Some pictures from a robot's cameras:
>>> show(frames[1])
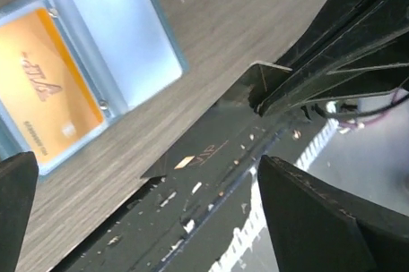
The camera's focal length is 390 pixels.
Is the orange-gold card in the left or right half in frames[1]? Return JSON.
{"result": "left"}
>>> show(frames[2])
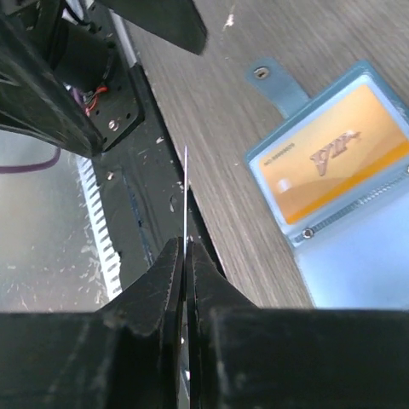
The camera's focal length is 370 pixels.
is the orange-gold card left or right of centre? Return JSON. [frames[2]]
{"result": "right"}
